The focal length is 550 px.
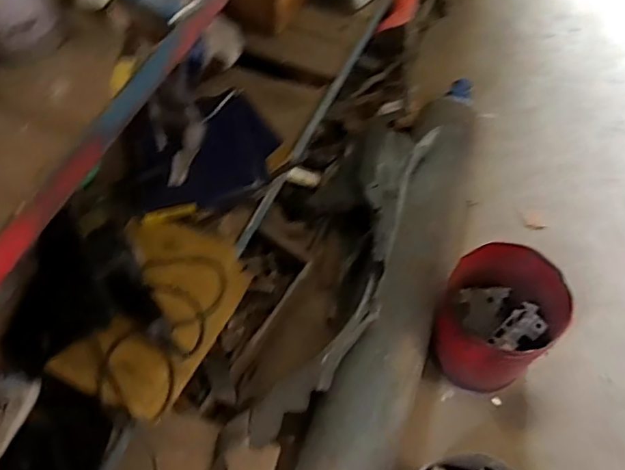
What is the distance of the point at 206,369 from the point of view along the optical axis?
1163mm

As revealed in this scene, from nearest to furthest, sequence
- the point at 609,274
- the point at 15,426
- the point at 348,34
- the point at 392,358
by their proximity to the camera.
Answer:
the point at 15,426 → the point at 392,358 → the point at 348,34 → the point at 609,274

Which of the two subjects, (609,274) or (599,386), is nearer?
(599,386)

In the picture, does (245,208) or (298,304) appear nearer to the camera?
(245,208)

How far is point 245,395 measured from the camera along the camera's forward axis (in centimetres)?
133.9

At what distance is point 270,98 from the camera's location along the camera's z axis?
1.18 metres

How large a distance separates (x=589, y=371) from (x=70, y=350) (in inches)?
48.36

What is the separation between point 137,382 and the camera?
0.86 meters

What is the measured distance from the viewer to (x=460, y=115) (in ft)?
5.06

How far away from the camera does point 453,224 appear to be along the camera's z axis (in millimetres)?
1589

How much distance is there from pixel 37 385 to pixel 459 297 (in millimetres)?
882

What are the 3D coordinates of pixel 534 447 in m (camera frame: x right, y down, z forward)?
(0.539, 0.513, 1.307)

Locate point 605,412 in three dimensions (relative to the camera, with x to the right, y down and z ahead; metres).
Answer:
(0.760, 0.460, 1.393)

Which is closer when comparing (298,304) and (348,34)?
(348,34)

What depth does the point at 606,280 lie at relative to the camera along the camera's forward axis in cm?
166.2

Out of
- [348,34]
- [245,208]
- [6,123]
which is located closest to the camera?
[6,123]

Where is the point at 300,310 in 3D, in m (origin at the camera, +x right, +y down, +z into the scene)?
(-0.029, 0.199, 1.435)

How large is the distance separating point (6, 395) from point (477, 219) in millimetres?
1228

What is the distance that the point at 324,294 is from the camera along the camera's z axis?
1.45m

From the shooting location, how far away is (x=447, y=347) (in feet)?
4.39

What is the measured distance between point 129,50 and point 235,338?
0.75 meters

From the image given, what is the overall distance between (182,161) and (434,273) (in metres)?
0.67

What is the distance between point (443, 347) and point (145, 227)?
76.7 cm
